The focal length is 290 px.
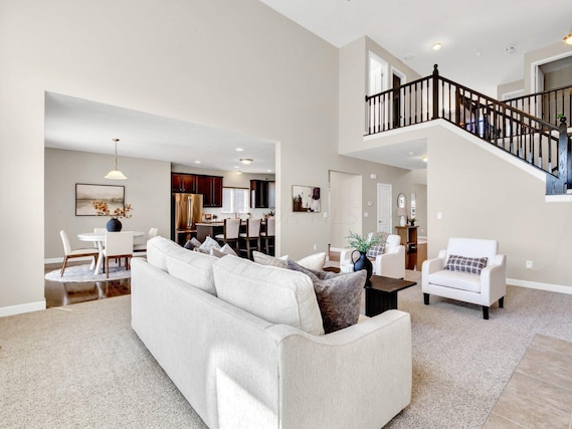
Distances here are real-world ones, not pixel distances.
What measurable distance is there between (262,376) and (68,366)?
201cm

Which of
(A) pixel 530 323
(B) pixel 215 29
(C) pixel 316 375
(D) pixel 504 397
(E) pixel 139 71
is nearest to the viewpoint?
(C) pixel 316 375

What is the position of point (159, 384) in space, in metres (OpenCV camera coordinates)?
(-0.86, 1.16, 2.04)

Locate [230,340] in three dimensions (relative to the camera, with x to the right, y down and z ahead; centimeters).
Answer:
(-25, 57, 135)

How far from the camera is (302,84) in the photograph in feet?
20.7

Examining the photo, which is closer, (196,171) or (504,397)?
(504,397)

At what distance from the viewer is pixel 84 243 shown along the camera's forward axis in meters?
7.32

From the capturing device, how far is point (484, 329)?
2963 mm

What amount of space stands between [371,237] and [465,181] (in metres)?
2.27

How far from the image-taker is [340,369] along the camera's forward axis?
1.27 meters

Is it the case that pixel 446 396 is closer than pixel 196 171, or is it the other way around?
pixel 446 396

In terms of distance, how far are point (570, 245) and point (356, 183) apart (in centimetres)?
467

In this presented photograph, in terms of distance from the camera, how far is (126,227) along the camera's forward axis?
788 cm

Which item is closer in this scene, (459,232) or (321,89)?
(459,232)

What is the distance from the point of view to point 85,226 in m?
7.30

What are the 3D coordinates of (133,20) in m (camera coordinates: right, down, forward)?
(-2.08, -2.65, 4.08)

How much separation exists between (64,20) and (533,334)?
6.24m

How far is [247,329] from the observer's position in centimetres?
125

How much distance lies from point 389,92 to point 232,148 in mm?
3695

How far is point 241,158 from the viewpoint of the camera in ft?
25.9

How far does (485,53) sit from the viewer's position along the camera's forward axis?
7241 millimetres

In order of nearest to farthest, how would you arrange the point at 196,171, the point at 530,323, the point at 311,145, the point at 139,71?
the point at 530,323
the point at 139,71
the point at 311,145
the point at 196,171

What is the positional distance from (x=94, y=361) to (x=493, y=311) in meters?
4.15
